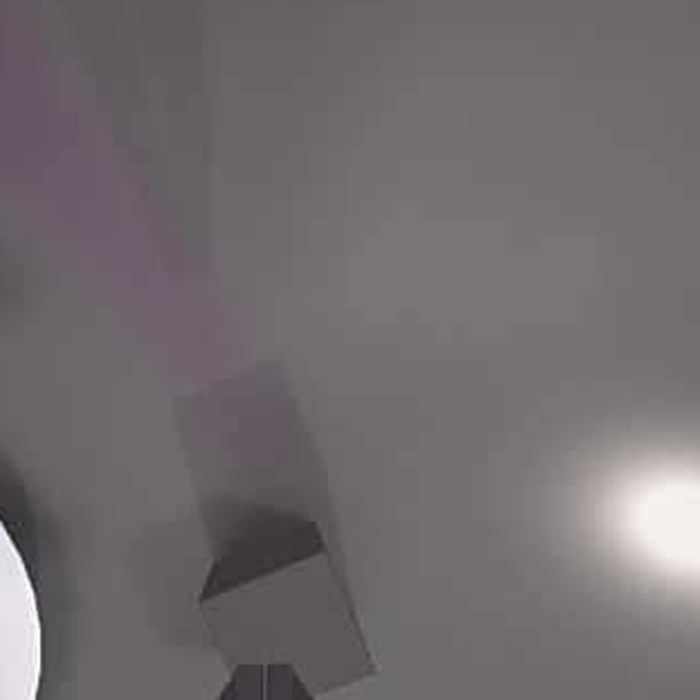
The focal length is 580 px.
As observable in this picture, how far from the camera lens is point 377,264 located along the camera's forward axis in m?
0.241

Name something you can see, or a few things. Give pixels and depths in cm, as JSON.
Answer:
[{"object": "cube", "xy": [286, 611], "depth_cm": 18.1}]

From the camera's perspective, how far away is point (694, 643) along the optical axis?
0.245 metres

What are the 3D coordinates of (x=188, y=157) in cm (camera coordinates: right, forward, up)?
(-6.6, 23.5, 7.5)

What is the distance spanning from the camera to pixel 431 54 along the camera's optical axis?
9.86 inches

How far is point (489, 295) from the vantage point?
24.6 cm

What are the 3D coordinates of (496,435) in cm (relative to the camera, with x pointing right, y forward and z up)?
(5.8, 24.2, -3.6)

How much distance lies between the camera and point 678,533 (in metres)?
0.248

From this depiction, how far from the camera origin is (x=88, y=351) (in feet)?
0.735

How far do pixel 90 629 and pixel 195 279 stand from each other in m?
0.151

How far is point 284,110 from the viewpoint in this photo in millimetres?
242

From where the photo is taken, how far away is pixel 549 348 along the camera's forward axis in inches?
9.73
